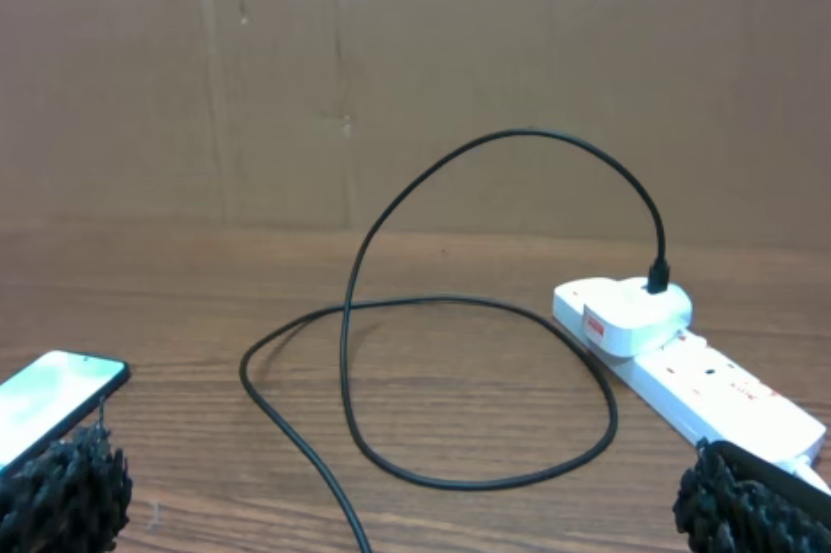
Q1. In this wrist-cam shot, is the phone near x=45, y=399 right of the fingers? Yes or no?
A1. No

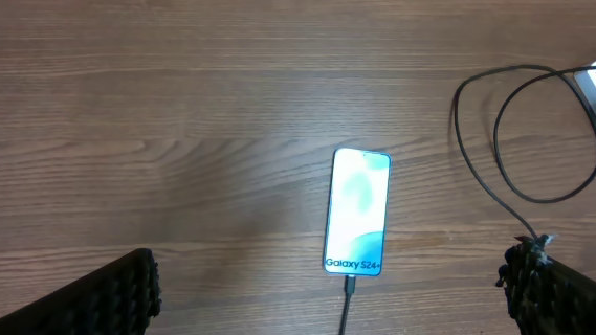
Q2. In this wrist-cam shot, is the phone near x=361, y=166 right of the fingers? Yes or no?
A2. Yes

